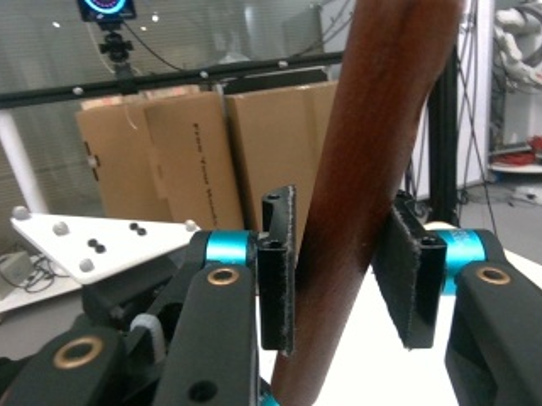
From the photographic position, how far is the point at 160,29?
236.4cm

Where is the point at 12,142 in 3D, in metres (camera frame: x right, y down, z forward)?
(-1.321, -0.309, 1.974)

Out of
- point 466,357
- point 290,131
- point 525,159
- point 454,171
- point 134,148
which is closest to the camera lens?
point 466,357

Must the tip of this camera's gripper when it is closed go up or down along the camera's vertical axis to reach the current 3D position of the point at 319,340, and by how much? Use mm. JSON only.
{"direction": "down", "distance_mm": 34}

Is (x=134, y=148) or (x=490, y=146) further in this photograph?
(x=490, y=146)

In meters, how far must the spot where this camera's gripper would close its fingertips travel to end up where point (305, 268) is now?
0.019

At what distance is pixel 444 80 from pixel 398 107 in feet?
4.699

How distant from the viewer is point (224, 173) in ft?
5.787

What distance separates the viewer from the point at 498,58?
2.450 m

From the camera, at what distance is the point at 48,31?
7.184 ft

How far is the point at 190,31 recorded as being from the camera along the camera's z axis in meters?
2.421

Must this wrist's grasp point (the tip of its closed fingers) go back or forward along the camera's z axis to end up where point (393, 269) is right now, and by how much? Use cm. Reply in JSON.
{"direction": "back", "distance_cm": 2.6}

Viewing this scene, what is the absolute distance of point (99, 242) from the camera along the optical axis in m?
0.183

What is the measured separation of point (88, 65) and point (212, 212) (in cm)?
137.6

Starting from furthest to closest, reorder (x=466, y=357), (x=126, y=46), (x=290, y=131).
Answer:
(x=290, y=131), (x=126, y=46), (x=466, y=357)

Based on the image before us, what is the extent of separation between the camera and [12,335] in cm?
180.3

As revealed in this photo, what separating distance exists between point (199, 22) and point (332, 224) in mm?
2655

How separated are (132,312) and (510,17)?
2.987 m

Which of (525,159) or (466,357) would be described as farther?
(525,159)

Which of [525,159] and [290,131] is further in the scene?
[525,159]

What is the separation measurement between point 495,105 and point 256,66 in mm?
2427

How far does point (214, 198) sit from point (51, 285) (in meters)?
1.112

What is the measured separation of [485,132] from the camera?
2.437 m

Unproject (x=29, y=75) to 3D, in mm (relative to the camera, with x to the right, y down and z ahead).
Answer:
(-1396, -743, 2224)

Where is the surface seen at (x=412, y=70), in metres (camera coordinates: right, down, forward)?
(0.028, -0.026, 0.071)

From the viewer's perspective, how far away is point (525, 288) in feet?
0.195

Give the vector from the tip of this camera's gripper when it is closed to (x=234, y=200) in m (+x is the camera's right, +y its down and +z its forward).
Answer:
(-0.194, -0.019, 1.750)
